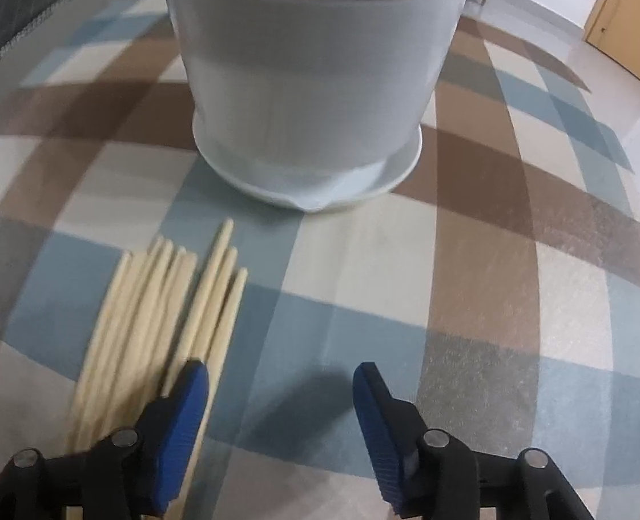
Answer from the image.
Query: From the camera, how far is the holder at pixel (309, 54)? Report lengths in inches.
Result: The holder at pixel (309, 54) sits about 3.3 in away.
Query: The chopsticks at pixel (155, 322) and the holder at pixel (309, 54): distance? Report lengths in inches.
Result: Approximately 4.4 in.
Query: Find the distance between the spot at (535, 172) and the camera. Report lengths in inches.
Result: It's roughly 7.7 in from the lens.
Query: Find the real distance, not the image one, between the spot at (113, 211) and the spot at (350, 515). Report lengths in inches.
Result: The distance is about 6.7 in.
